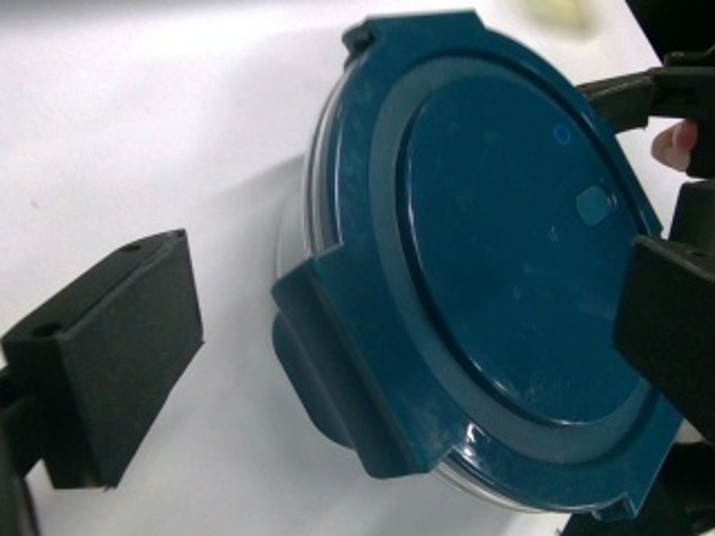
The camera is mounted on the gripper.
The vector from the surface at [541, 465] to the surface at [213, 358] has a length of 95 mm.
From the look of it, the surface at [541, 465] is 111 mm from the camera.
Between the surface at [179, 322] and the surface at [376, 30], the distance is 91 mm.
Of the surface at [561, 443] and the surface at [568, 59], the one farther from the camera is the surface at [568, 59].
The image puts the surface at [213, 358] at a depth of 146 mm.
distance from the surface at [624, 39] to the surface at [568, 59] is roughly 114 mm
